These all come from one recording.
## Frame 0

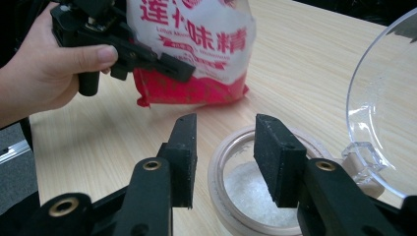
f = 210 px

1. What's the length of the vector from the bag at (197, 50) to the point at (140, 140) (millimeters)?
138 mm
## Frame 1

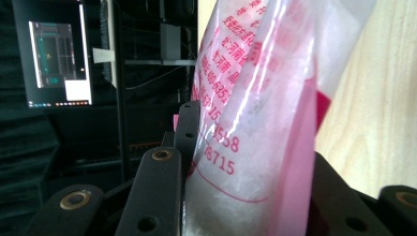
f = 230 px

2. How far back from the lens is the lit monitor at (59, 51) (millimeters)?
1557 mm
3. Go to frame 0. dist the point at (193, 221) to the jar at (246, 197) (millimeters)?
88 mm
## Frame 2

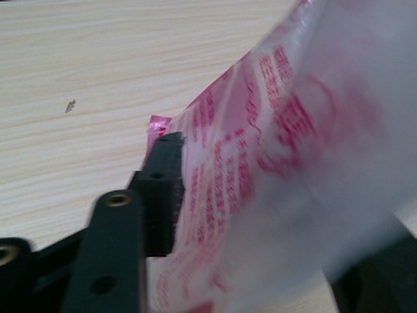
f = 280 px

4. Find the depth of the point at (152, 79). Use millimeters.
264 mm
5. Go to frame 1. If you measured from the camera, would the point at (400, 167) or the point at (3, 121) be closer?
the point at (400, 167)
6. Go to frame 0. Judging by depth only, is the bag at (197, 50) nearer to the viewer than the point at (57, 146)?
yes
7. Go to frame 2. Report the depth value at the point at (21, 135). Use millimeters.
210 mm
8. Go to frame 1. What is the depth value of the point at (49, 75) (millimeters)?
1574 mm
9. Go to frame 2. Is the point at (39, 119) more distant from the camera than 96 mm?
yes
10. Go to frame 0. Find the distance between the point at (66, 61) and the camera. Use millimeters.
193 mm
